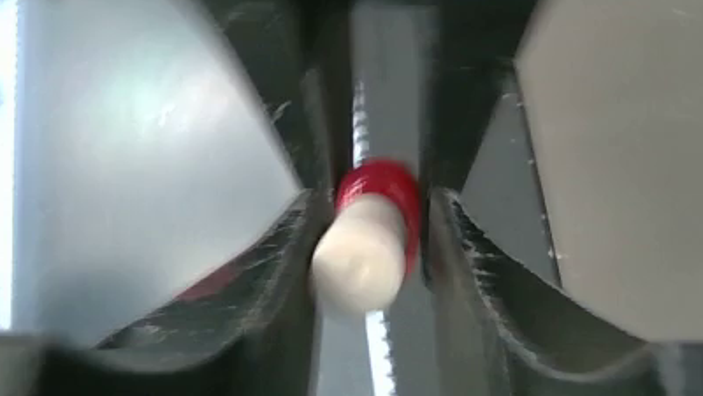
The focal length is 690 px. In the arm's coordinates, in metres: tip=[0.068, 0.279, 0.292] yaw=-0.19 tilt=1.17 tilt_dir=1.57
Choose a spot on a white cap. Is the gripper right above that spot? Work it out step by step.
White cap: pixel (359, 252)
Where the gripper would land: (379, 203)
Error right in the picture ≈ 0.009 m (measured parallel to the ground, though from here the point appears left of the landing spot)
Error up in the picture ≈ -0.011 m
Picture right, in the arm's axes = (cos(yaw), sin(yaw)) = (cos(-0.19), sin(-0.19)) = (0.982, -0.189)
Picture up, in the arm's axes = (-sin(yaw), cos(yaw)) = (0.189, 0.982)
Move = error right * picture right + error up * picture up = 0.009 * (0.982, -0.189) + (-0.011) * (0.189, 0.982) = (0.007, -0.013) m
Target = tip + move = (0.068, 0.279) + (0.007, -0.013) = (0.075, 0.266) m
Distance to move = sqrt(0.007^2 + (-0.013)^2) = 0.015 m
Lined up (within 0.02 m)? 0.015 < 0.02, so yes
